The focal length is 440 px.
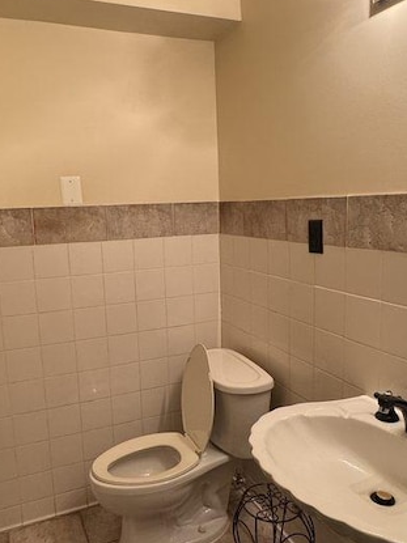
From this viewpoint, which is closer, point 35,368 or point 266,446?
point 266,446

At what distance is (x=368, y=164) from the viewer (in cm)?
133

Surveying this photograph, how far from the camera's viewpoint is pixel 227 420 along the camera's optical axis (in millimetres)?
1779

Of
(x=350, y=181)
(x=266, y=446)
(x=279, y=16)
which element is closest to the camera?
(x=266, y=446)

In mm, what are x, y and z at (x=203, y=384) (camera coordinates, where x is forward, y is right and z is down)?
(1849, -6, 478)

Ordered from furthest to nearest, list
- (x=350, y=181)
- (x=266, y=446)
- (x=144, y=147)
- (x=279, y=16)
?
1. (x=144, y=147)
2. (x=279, y=16)
3. (x=350, y=181)
4. (x=266, y=446)

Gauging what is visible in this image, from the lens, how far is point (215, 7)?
5.97 ft

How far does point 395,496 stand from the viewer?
114 centimetres

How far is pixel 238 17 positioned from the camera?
186 cm

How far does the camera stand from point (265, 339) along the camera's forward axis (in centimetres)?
191

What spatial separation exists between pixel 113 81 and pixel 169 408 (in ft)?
5.17

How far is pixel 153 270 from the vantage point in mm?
2087

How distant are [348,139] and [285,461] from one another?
967 mm

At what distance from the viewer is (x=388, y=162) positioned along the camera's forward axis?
1273mm

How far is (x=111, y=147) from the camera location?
6.37 feet

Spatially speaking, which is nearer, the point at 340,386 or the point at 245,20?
the point at 340,386

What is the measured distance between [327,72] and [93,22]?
40.0 inches

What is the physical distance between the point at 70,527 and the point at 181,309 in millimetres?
1115

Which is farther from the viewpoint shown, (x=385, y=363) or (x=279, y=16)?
(x=279, y=16)

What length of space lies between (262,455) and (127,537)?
3.20ft

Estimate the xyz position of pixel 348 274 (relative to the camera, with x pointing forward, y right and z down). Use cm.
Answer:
(143, 46, 1)

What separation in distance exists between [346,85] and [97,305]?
1.33 metres

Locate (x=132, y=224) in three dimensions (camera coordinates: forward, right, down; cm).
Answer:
(202, -33, -22)
